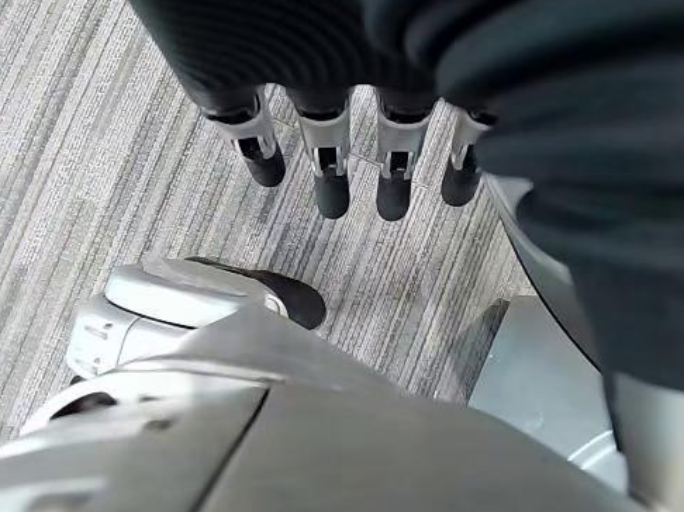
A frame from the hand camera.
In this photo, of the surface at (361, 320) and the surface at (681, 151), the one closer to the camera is the surface at (681, 151).
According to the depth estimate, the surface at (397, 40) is 0.063 m from the camera.
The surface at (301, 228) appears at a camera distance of 0.566 m.
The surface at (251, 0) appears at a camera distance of 0.071 m.
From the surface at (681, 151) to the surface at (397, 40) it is 0.039 m.
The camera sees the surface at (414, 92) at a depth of 0.097 m.
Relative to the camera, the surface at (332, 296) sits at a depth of 0.573 m.
